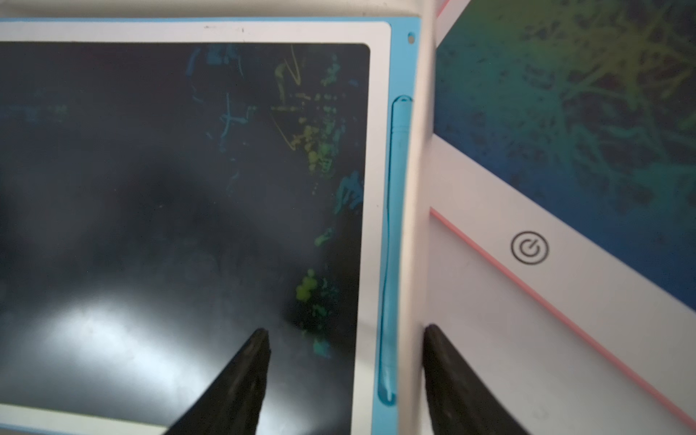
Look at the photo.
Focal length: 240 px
- Relative to the gripper, how far over to the left or right is the tablet at (204, 147)?
- 6.2 cm left
- How much farther forward along the gripper's pointing direction is the tablet at (204, 147) than the fingertips?
- about 4.6 cm
- In the wrist camera image, does the gripper need to move up or down to point straight at the tablet at (204, 147)?
- up
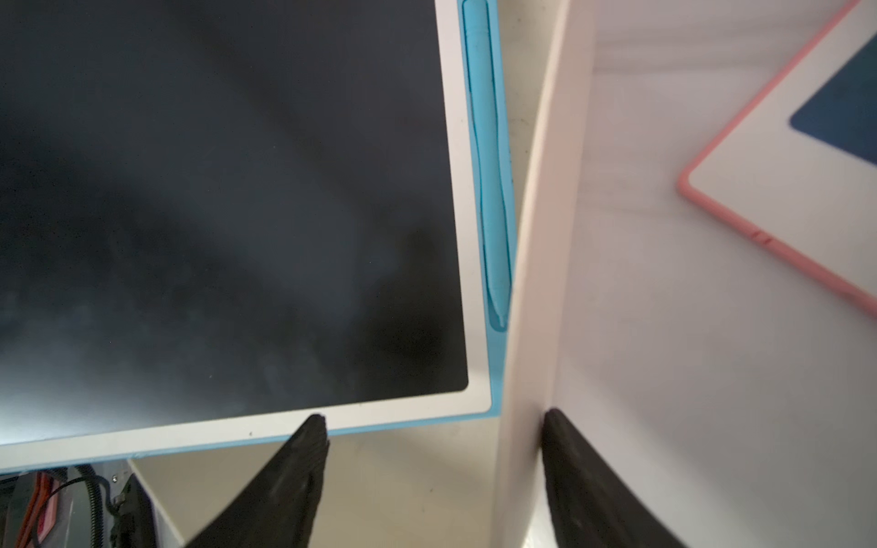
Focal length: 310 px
- Relative to the gripper, how far over to the left or right is the tablet at (784, 176)?
- 10.9 cm right
- How much farther forward along the gripper's pointing direction is the tablet at (784, 176) than the fingertips?
- about 3.4 cm
- In the wrist camera image, does the gripper need to move up or down to point straight at the tablet at (784, 176)?
- up
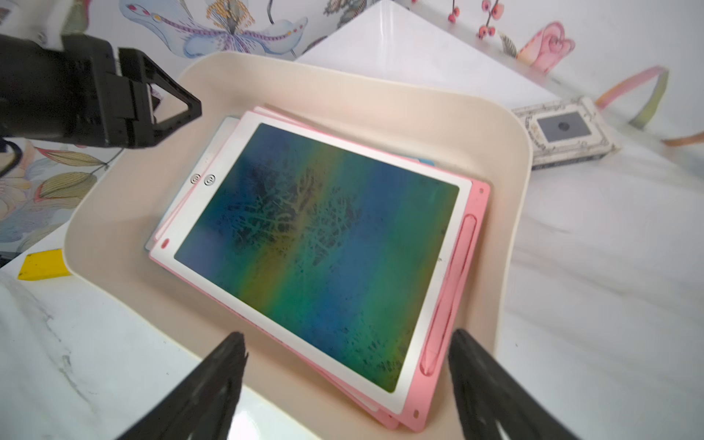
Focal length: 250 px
- Relative to the gripper, how far over to the left or right is the small yellow block at (55, 269)?
- 34.9 cm left
- How much farther forward along the gripper's pointing direction is the small yellow block at (55, 269) than the fingertips?
- about 16.9 cm
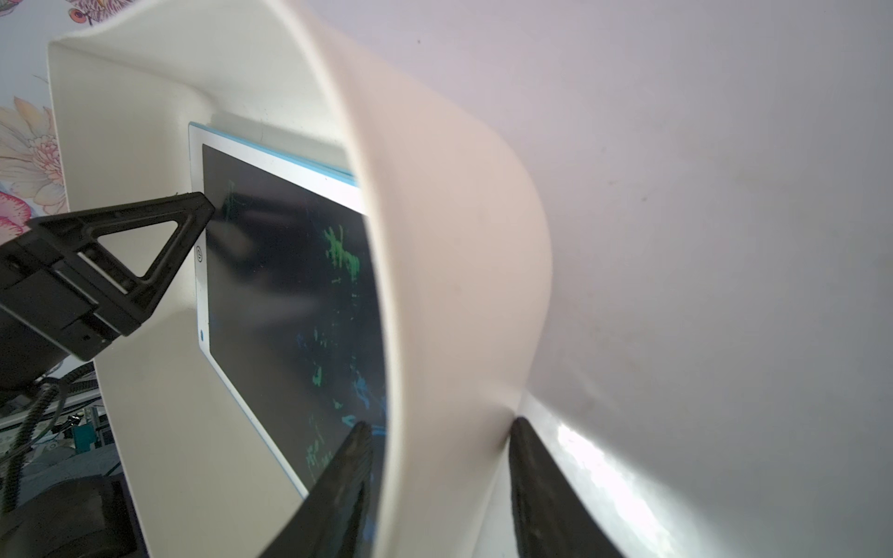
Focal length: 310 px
- Relative to the gripper, how far over to the left or right is the tablet at (286, 305)?
- 8.2 cm left
- How much farther forward along the gripper's pointing direction is the tablet at (286, 305) than the fingertips?
- about 7.9 cm
